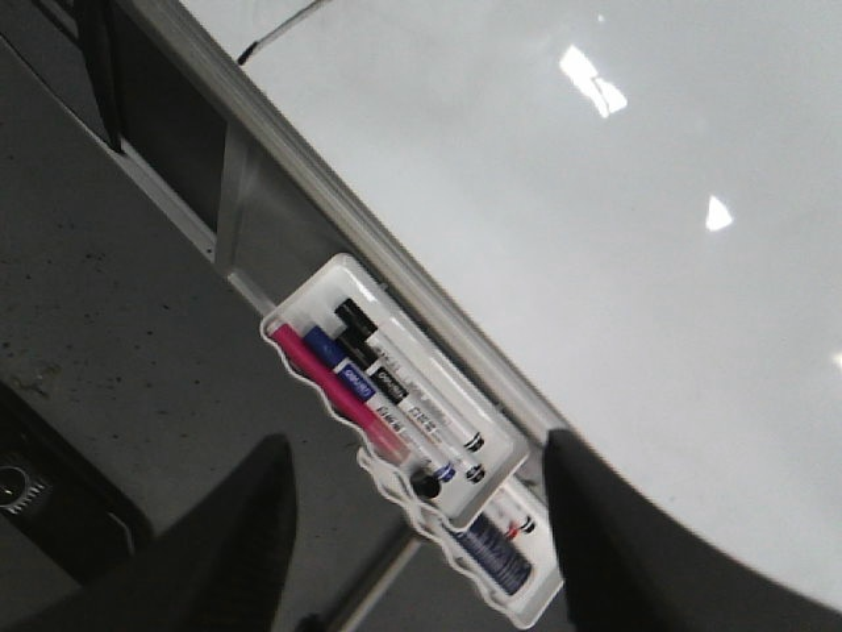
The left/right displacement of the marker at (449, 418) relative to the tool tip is 2.0 centimeters to the right.
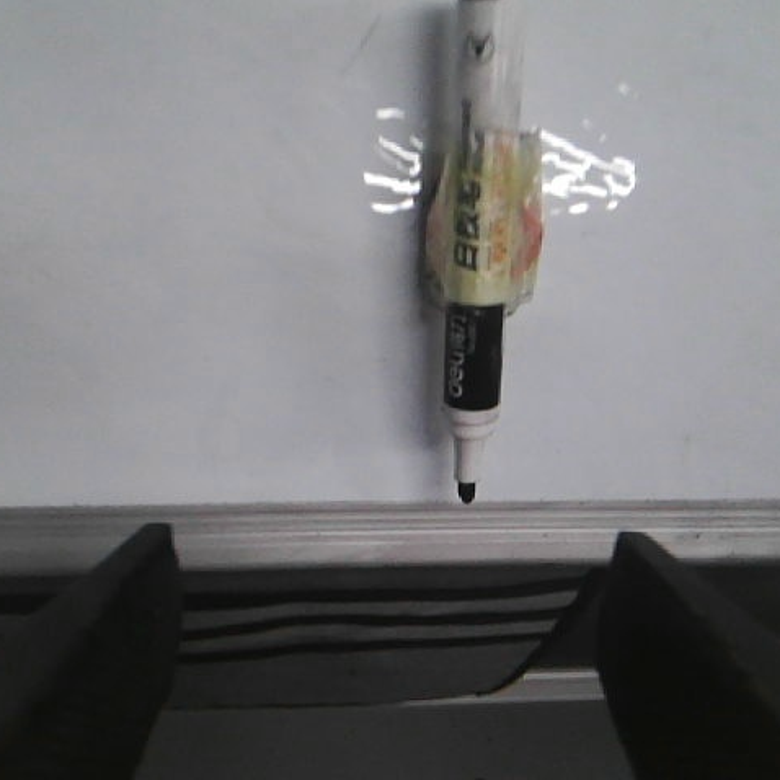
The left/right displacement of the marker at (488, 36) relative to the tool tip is 2.1 centimeters to the right.
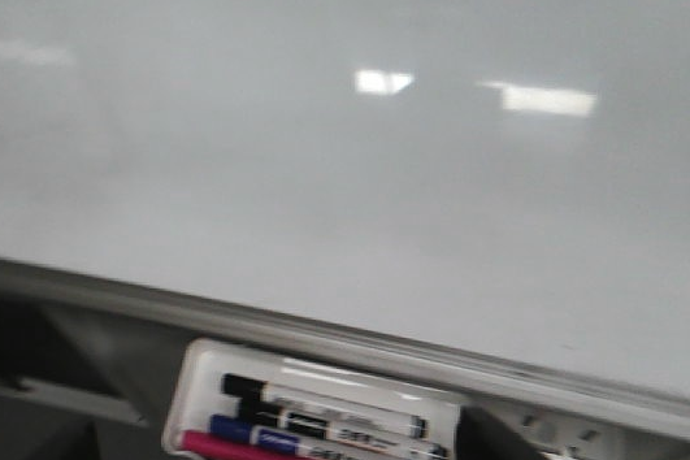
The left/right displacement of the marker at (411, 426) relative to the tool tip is 9.1 centimeters to the right.
